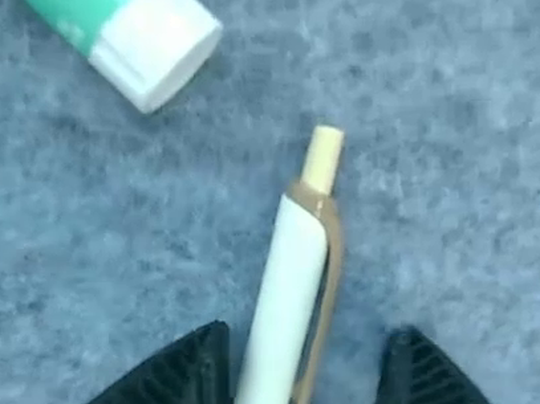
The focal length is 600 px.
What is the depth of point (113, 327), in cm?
12.7
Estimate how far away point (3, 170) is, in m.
0.121
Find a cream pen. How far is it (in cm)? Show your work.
Location: (277, 309)
Edge pixels: (250, 332), (320, 348)
Size in pixels = √((320 - 250)² + (348 - 332)²) = 72 px
Physical size ≈ 1.5 cm
Distance from the camera = focal length × physical size / size in pixels = 600 × 1.5 / 72 = 12.5 cm
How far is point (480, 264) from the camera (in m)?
0.118
